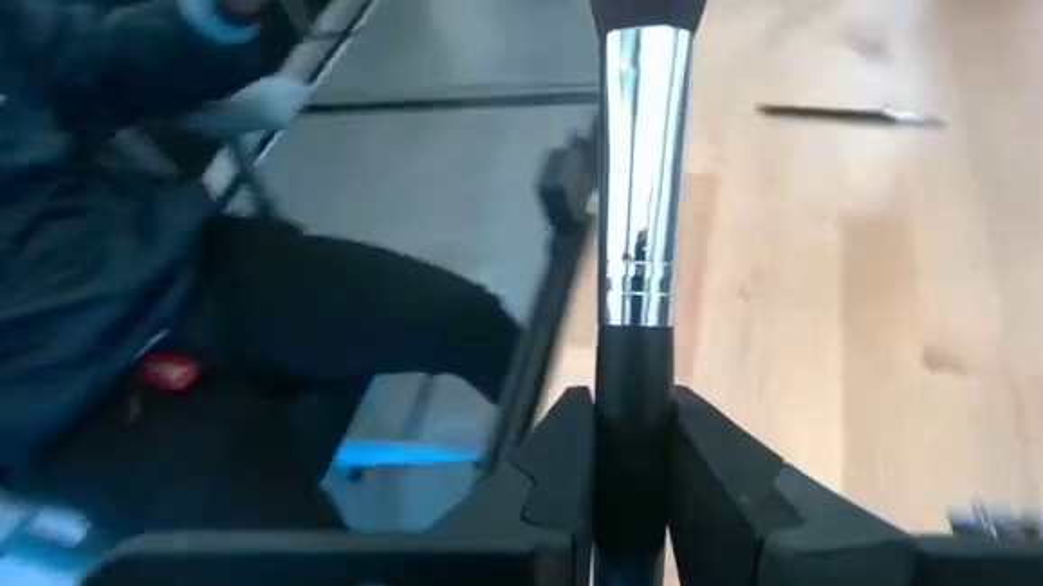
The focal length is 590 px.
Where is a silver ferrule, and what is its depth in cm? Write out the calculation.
Location: (646, 51)
Opposite edges: (602, 173), (678, 178)
Size in pixels = √((678 − 602)² + (178 − 173)²) = 76 px
Real size ≈ 1.1 cm
Distance = focal length × real size / size in pixels = 590 × 1.1 / 76 = 8.5 cm
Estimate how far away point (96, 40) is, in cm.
54.0
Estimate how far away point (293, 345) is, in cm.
72.0
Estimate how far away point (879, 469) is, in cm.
32.5
